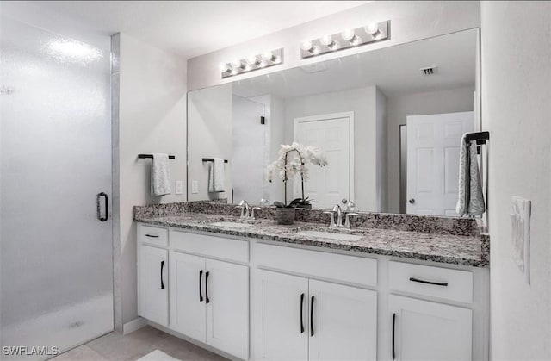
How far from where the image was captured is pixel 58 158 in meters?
2.20

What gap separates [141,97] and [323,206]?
1.67 m

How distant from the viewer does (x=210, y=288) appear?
2086 mm

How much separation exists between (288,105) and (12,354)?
2410 millimetres

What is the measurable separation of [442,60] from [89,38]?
7.97 feet

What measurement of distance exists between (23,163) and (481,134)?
253 centimetres

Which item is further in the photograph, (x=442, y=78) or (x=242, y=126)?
(x=242, y=126)

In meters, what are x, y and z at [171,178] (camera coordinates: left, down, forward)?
(0.91, -0.02, 2.85)

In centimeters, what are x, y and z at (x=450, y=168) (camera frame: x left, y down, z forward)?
(-101, -7, 188)

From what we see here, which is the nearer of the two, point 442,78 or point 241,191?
point 442,78

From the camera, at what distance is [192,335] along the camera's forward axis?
2201 millimetres

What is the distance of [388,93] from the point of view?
2072mm

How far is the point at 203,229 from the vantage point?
208 cm

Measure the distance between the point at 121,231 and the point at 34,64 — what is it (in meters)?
1.26

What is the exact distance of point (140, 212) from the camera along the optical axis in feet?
8.44

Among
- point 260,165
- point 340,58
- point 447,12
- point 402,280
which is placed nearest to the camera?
point 402,280

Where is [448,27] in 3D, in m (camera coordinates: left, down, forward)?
(-0.97, -0.86, 1.83)

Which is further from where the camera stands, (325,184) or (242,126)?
(242,126)

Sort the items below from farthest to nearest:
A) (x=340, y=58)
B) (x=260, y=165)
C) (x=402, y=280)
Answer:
(x=260, y=165)
(x=340, y=58)
(x=402, y=280)

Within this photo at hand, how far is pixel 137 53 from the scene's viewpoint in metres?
2.58

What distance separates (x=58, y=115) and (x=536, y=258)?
8.49ft

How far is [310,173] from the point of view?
2.31 meters

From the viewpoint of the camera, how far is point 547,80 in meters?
0.30
